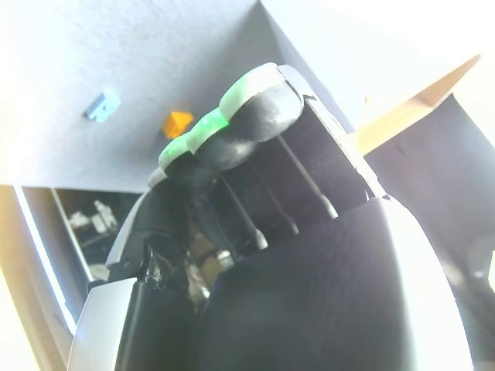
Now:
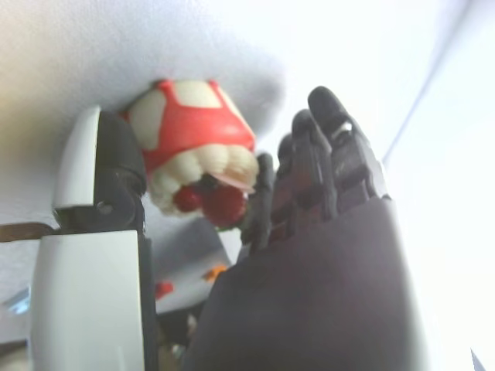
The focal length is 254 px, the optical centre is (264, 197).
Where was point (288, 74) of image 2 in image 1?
out of view
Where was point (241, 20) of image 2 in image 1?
out of view
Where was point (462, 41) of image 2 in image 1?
out of view
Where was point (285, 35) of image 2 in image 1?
out of view
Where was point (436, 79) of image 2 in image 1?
out of view
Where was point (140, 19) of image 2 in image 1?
out of view
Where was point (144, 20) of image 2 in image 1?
out of view
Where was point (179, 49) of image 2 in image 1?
out of view
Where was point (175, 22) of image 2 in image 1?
out of view
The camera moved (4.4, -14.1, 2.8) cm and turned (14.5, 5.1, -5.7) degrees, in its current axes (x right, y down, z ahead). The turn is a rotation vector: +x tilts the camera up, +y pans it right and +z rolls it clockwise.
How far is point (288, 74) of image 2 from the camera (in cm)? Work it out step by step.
Match in image 1: out of view, so can't triangulate
Depth by eye ≈ 16.0 cm
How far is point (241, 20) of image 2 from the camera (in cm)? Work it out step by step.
Match in image 1: out of view, so can't triangulate
Depth by eye ≈ 11.7 cm
